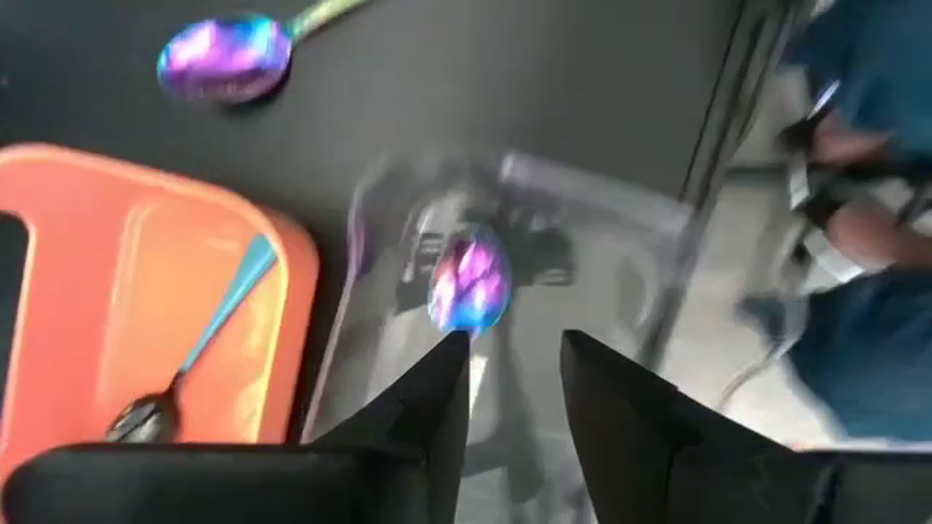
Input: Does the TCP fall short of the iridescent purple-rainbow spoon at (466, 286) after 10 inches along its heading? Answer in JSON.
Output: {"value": false}
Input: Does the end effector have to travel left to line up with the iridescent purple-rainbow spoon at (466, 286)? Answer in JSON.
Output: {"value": true}
